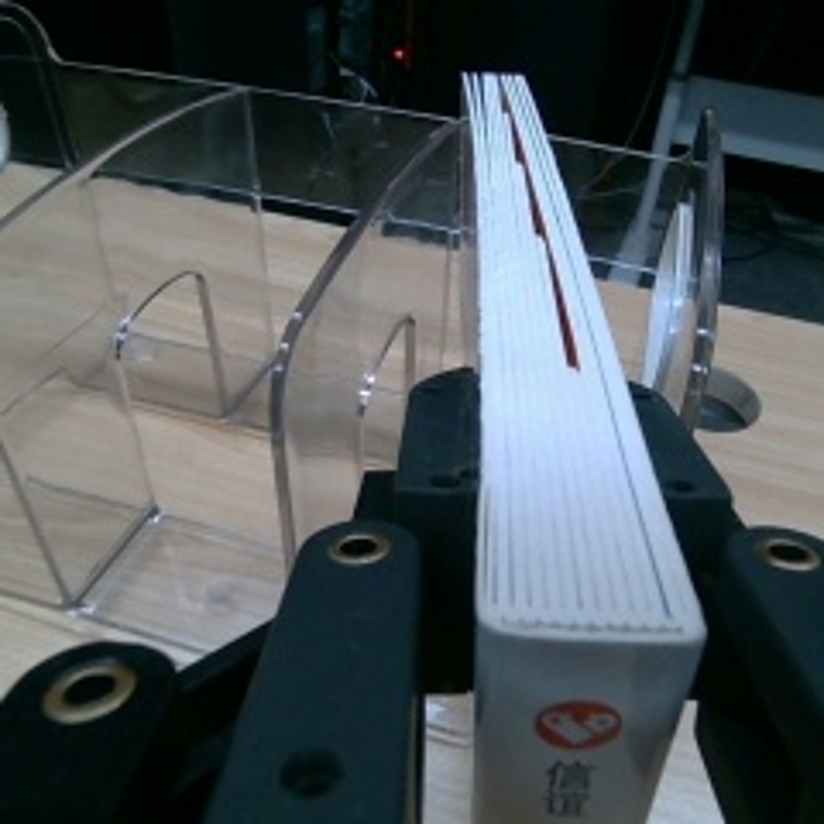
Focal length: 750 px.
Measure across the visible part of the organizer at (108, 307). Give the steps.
Real size ≈ 18.4 cm
Opposite edges: (8, 593), (142, 78)
Apparent size = sqrt((142 - 8)^2 + (593 - 78)^2) = 532 px
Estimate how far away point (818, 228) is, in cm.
190.4
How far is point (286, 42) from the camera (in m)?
1.621
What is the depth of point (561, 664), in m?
0.063
